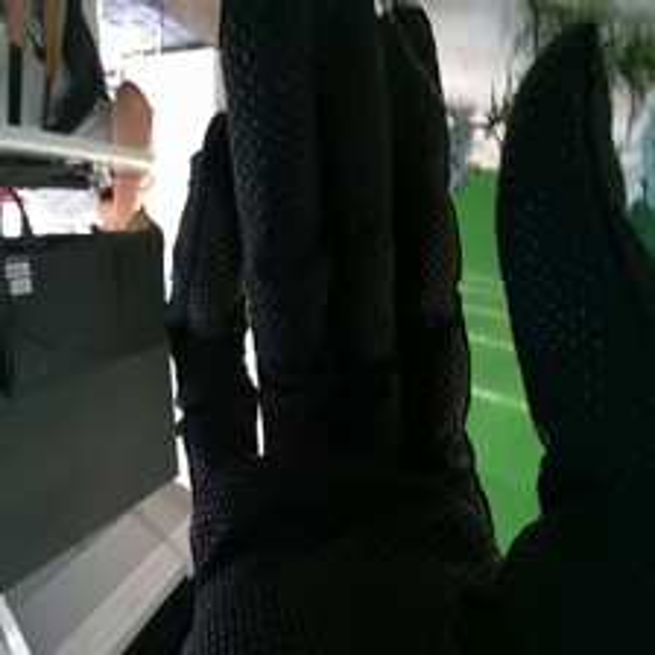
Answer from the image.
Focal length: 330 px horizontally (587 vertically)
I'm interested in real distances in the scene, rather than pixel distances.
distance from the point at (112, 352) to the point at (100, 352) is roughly 2.1 cm
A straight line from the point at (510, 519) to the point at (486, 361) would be 38.3 cm long.
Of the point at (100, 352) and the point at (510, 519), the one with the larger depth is the point at (510, 519).
